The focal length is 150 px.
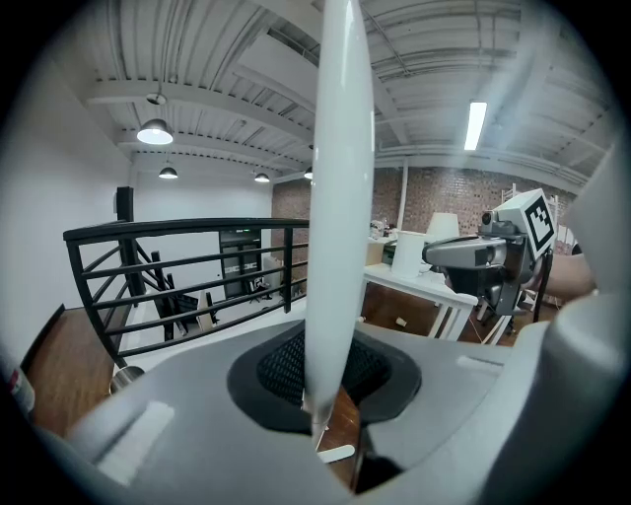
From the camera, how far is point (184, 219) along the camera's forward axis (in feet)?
2.101

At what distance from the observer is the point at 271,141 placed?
339.2 centimetres

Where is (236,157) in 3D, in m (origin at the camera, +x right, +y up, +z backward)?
(-2.766, 3.135, -4.328)

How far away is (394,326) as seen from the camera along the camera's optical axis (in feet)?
4.326

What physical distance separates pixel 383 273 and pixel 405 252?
0.160m

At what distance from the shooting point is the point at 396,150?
8.550 ft

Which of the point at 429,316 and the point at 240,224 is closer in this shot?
the point at 240,224

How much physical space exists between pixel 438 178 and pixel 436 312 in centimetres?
270.3

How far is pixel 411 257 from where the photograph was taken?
665 millimetres

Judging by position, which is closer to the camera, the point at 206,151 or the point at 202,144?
the point at 202,144

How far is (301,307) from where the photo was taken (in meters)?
1.449

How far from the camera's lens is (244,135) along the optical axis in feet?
9.755

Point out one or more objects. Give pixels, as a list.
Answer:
- handle [335, 197]

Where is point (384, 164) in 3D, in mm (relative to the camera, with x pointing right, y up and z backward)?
(1659, 2039, -3169)

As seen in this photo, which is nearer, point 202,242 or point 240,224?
point 240,224

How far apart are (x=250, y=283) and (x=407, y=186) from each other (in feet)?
21.068

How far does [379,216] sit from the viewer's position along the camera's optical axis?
351.1cm

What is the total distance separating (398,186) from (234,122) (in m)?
3.942
